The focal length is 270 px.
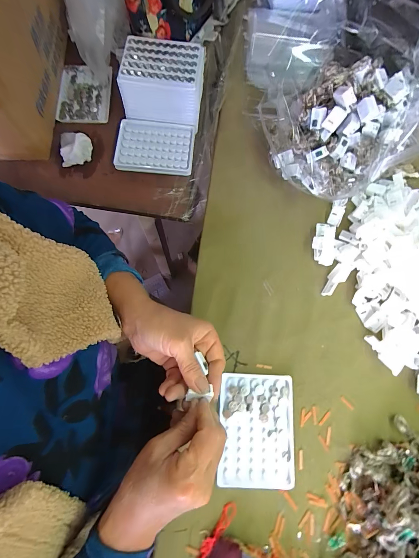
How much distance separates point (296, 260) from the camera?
16.11 inches

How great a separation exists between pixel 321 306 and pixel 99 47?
56.6cm

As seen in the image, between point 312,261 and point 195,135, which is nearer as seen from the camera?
point 312,261

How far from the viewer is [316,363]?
37.6 centimetres

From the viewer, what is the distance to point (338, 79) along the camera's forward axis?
343 millimetres

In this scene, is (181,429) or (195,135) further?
(195,135)

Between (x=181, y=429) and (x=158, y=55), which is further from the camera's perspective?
(x=158, y=55)

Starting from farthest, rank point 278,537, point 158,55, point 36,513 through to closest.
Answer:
point 158,55 > point 278,537 > point 36,513

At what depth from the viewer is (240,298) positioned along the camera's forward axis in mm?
387

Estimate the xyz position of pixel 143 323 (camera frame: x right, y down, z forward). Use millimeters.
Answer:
(-71, 48, 291)

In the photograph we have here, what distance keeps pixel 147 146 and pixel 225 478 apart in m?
0.510

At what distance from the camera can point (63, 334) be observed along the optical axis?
0.270 metres

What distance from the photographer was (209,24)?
0.532m

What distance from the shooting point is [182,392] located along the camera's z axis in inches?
11.14

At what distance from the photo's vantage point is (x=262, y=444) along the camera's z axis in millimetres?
345

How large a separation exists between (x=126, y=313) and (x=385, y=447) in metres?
0.356

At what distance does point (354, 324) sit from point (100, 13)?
0.632 metres

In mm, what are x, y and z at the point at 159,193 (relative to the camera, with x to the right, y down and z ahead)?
(-86, -148, 472)

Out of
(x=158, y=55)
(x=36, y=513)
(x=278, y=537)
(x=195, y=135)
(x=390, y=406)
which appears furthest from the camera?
(x=195, y=135)

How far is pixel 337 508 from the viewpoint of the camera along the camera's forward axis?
0.335 m

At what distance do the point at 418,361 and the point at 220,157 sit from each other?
419mm

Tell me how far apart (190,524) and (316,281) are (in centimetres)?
34.9

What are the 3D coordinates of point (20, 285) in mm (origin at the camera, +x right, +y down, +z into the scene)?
(-137, 4, 198)
